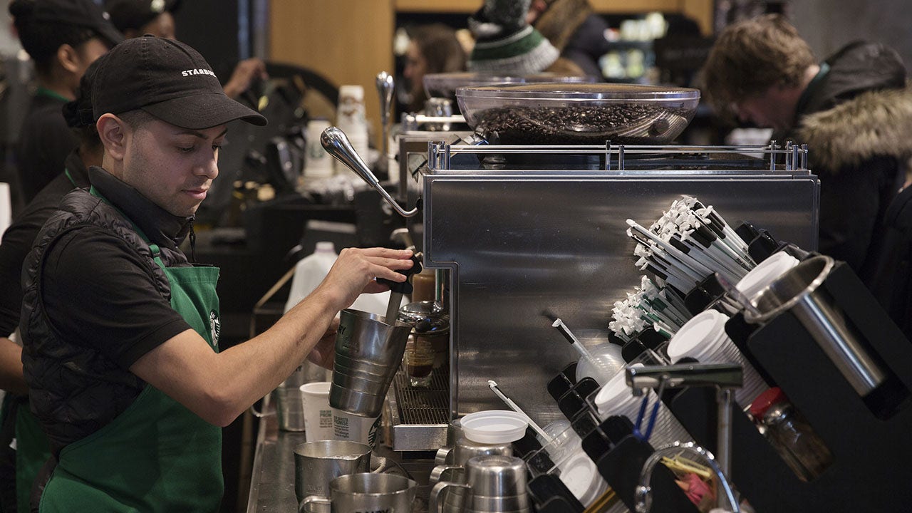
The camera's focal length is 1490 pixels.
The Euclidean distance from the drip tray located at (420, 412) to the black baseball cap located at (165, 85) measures 0.6 m.
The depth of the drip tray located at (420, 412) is 2.2 m.
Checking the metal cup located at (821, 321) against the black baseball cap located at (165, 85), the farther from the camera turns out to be the black baseball cap.
